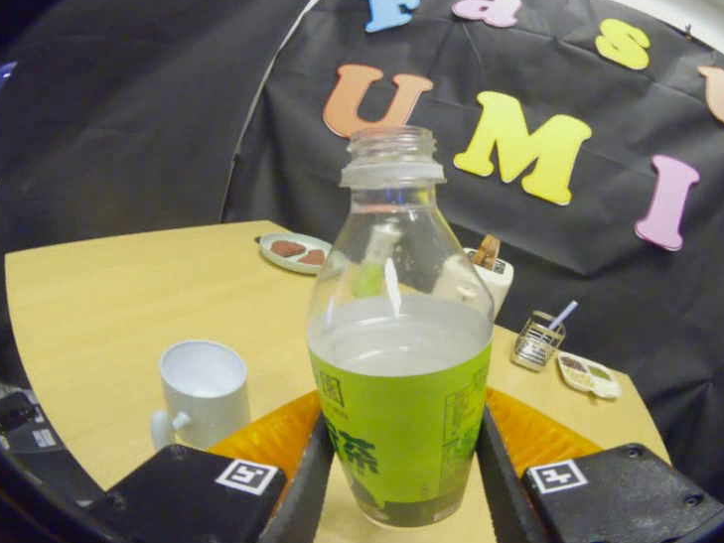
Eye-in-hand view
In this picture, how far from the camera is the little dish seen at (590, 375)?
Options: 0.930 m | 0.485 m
0.485 m
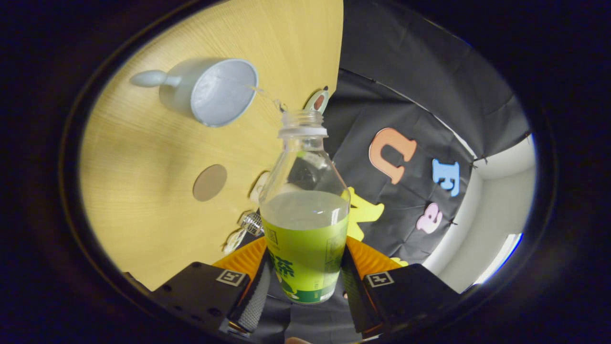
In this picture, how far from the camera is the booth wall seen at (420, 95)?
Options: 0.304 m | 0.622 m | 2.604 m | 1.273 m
0.622 m
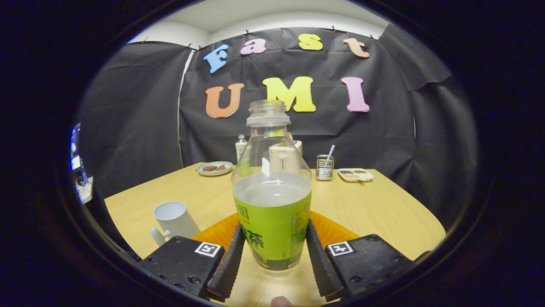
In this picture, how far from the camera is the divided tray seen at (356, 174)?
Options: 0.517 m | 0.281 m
0.517 m
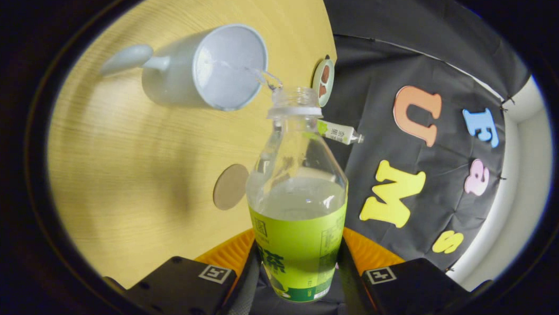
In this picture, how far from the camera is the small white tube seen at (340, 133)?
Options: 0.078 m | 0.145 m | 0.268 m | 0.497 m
0.497 m
